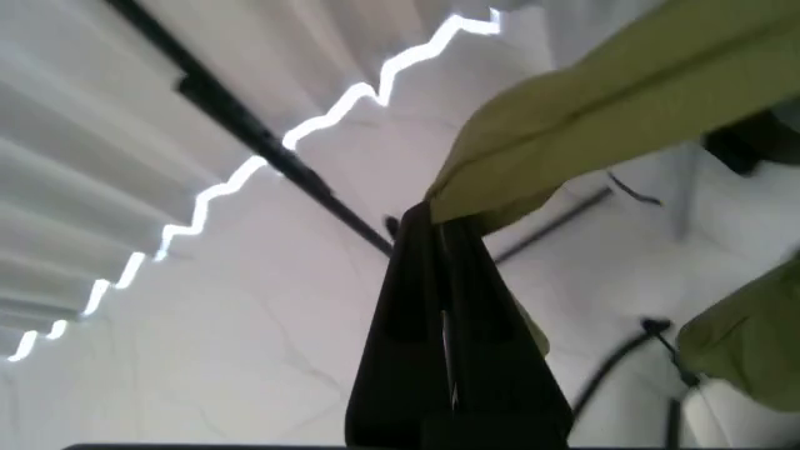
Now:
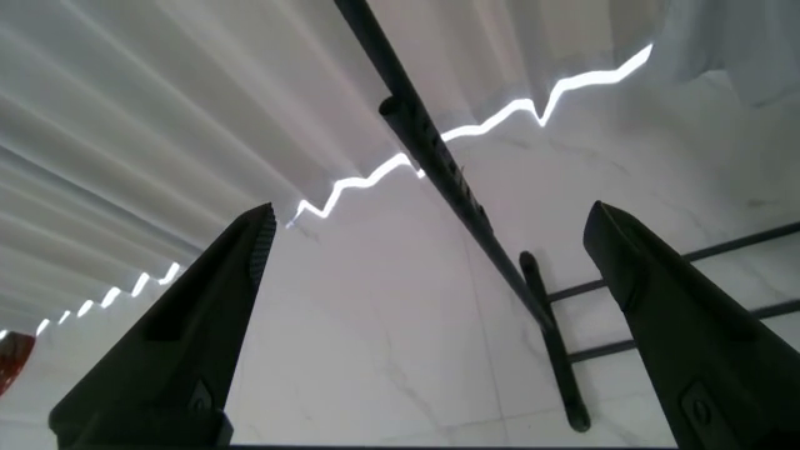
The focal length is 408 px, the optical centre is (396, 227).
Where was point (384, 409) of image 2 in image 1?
[295, 398]
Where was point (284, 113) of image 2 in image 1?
[120, 136]
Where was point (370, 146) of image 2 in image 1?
[222, 152]
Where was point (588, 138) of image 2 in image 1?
[422, 107]
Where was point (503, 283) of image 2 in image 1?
[376, 250]
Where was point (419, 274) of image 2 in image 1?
[301, 264]
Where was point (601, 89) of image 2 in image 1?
[428, 63]
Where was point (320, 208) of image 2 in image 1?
[188, 226]
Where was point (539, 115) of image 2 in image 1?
[377, 96]
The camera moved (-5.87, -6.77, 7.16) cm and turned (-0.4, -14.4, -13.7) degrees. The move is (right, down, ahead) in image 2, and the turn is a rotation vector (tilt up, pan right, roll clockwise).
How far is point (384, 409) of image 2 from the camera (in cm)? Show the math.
Match in image 1: (295, 398)
Lens distortion: small
Without the rotation = (295, 398) rotated by (0.4, 14.4, 13.7) degrees = (363, 372)
Disparity in y = 372 − 409 = -37 px
Pixels from centre = 372 − 227 = 145 px
Depth = (focal length × move down − pixels from centre × move ahead) ÷ disparity = (408 × (-6.77) − 145 × 7.16) ÷ (-37) = (-2762.16 − 1038.2) ÷ (-37) = -3800.36 ÷ (-37) = 102.7 cm
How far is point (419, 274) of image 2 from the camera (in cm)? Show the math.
Match in image 1: (301, 264)
Lens distortion: small
Without the rotation = (301, 264) rotated by (0.4, 14.4, 13.7) degrees = (399, 249)
Disparity in y = 249 − 274 = -25 px
Pixels from centre = 249 − 227 = 22 px
Depth = (focal length × move down − pixels from centre × move ahead) ÷ disparity = (408 × (-6.77) − 22 × 7.16) ÷ (-25) = (-2762.16 − 157.52) ÷ (-25) = -2919.68 ÷ (-25) = 116.8 cm
